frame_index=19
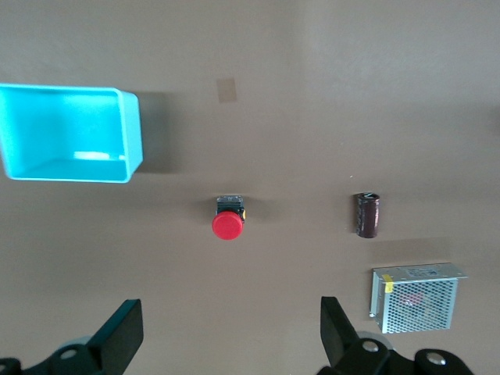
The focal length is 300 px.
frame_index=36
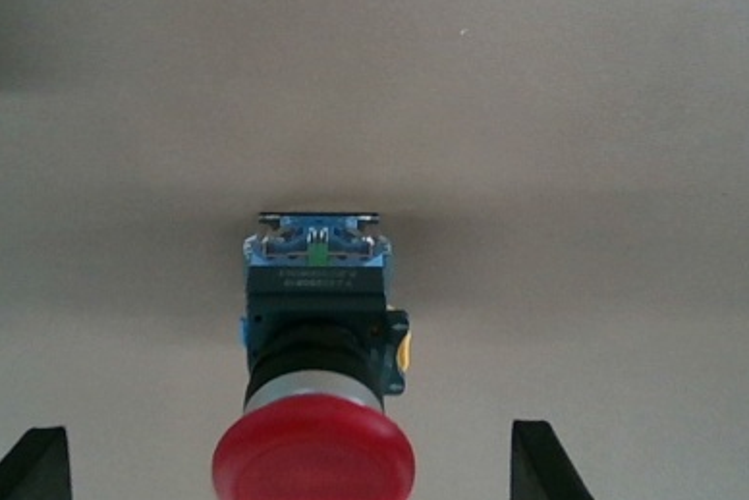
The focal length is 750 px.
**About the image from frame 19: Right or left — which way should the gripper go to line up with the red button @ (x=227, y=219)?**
left

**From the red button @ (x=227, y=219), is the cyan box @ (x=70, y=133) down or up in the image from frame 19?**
up

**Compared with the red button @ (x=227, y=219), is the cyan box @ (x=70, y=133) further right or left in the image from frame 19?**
left

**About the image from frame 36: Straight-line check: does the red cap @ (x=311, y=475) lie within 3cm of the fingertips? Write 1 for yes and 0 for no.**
1

